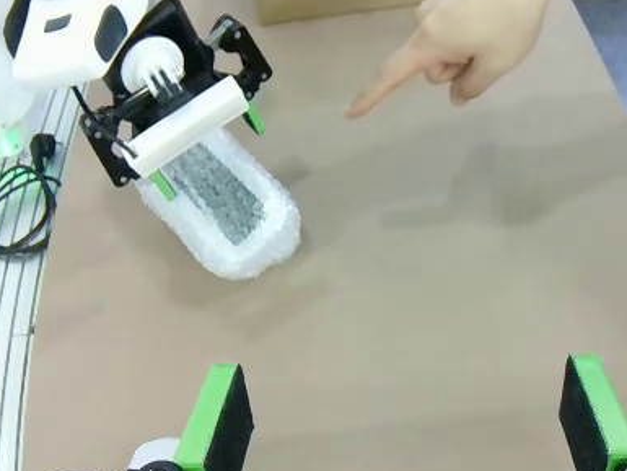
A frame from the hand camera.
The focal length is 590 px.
Can you tell how far the surface at <508, 279> is from the camera? Measure in cm.
=> 46.7 centimeters
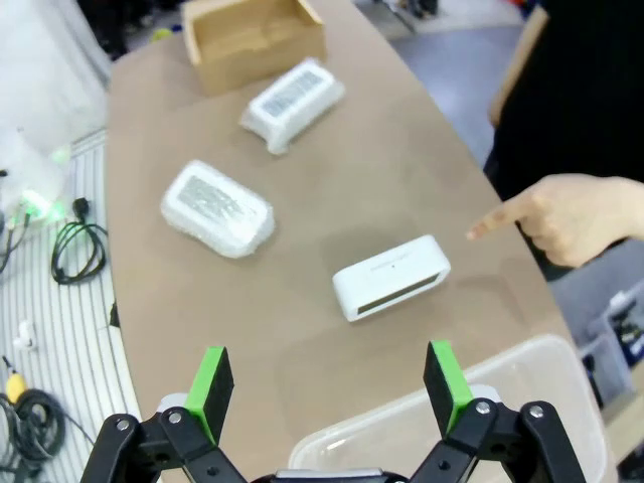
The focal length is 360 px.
Can you tell how far the surface at <594, 271> is from the camera? Measure in cm.
=> 138.0 centimeters
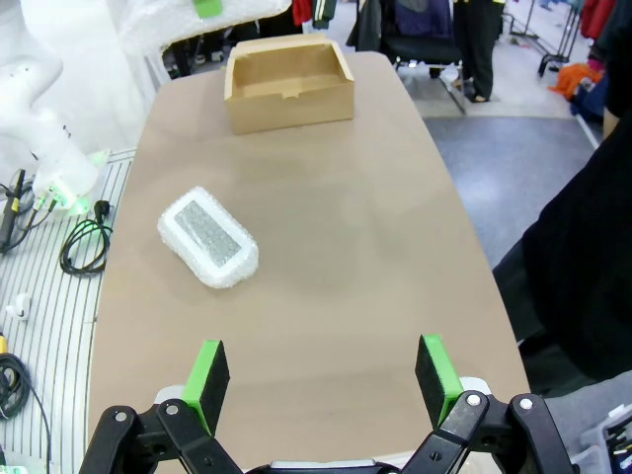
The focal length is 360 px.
Can you tell how far the surface at <568, 57> is from the camera? Measure in cm.
=> 240.8 centimeters
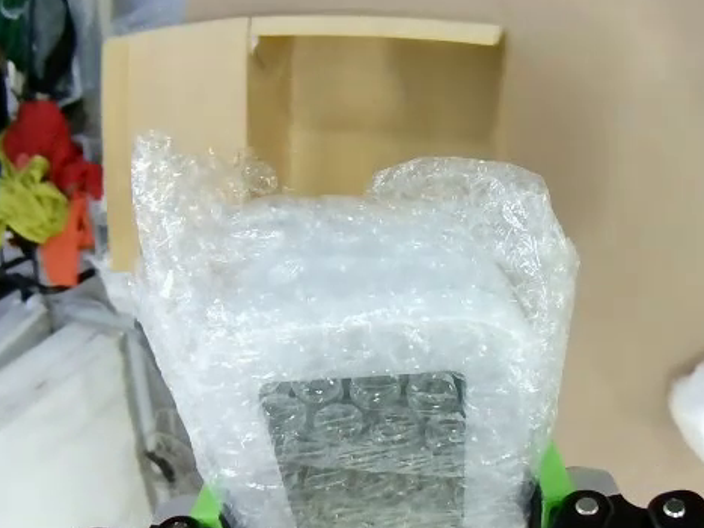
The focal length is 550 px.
Can you tell how far the surface at <314, 527> is from the camera? Measure in cm.
=> 11.7 centimeters
